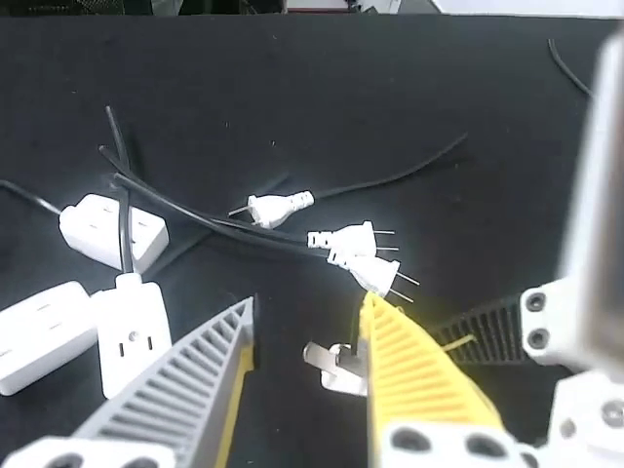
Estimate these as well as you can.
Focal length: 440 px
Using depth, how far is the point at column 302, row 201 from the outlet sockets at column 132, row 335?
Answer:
About 123 millimeters.
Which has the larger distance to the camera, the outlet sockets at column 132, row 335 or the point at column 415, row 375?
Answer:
The outlet sockets at column 132, row 335.
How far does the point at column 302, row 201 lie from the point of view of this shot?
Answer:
About 271 millimeters.
